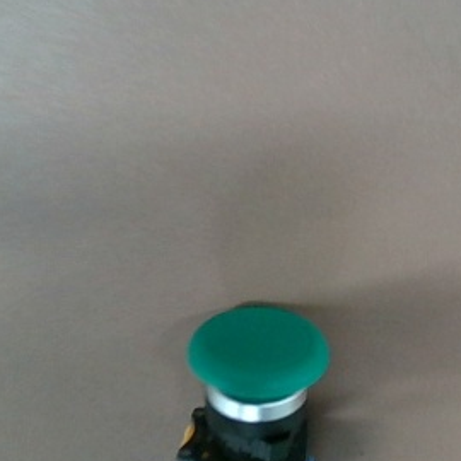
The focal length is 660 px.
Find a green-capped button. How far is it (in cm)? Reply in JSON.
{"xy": [256, 352], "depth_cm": 17.8}
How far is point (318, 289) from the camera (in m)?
0.19
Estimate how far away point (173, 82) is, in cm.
17.5
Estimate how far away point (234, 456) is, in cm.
18.6
